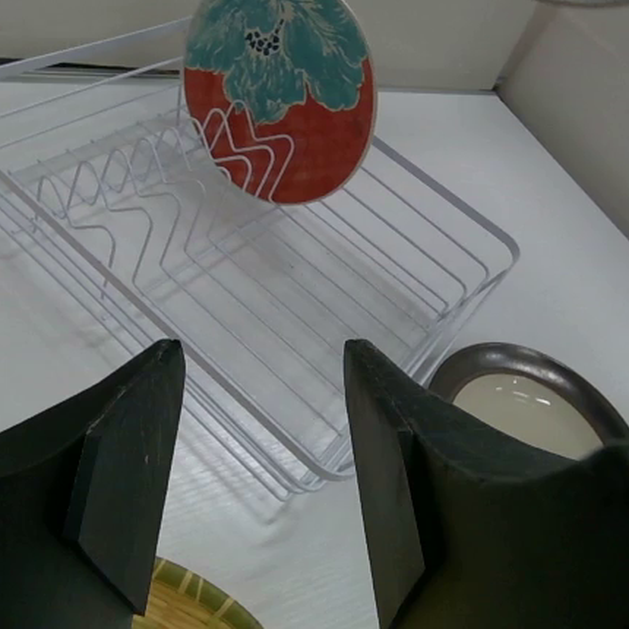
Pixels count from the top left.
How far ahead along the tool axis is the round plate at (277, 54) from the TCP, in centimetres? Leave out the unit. 39.2
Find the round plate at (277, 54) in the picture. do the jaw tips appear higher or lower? lower
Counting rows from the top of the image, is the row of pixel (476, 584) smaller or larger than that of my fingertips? larger
